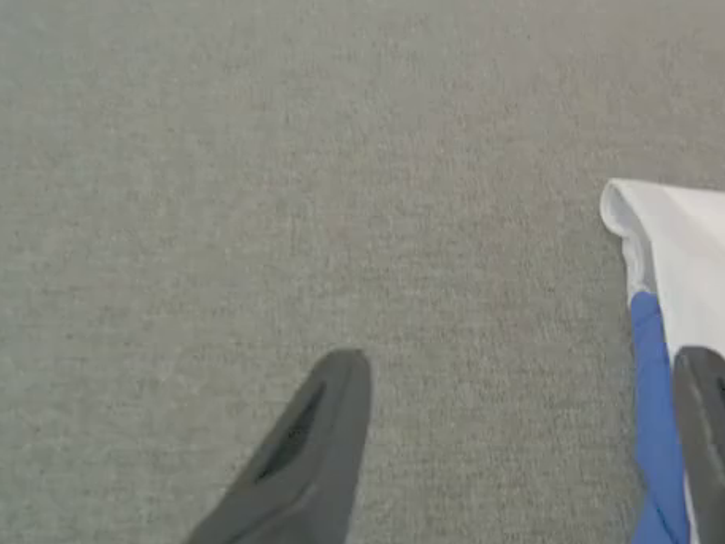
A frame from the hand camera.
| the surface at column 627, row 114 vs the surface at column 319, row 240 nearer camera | the surface at column 319, row 240 |
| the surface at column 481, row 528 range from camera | 184 mm |
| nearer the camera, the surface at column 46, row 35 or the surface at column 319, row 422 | the surface at column 319, row 422 |
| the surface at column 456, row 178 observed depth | 268 mm |
